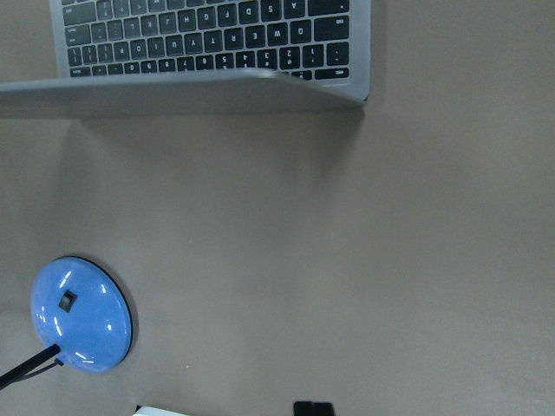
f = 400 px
Query: Report the depth value at the point at x=397, y=335. Measure in cm. No need to be exact. Format: JSON
Result: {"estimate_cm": 35}
Query: How far does the camera sit from the point at x=358, y=288 (cm)? No need to be exact. Format: JSON
Result: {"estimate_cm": 35}
Query: Where along the depth axis is the point at x=171, y=45, counting from the camera (cm)? No need to be exact. Format: JSON
Result: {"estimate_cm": 35}
